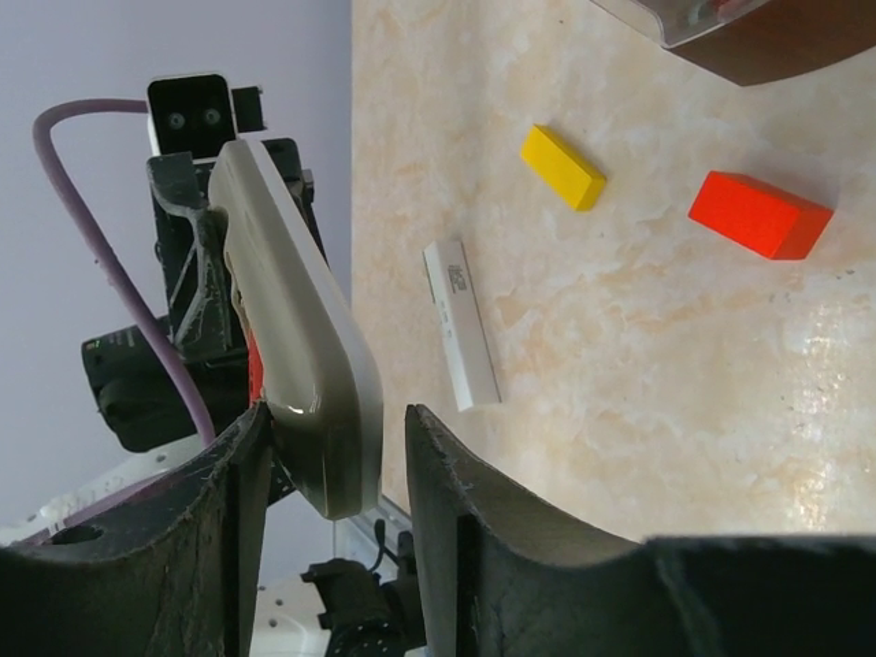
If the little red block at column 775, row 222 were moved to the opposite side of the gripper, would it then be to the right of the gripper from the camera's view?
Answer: no
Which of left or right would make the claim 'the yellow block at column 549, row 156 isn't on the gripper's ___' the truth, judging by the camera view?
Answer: left
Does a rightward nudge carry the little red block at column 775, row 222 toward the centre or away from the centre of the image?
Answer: away from the centre
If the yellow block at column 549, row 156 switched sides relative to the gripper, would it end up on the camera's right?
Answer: no
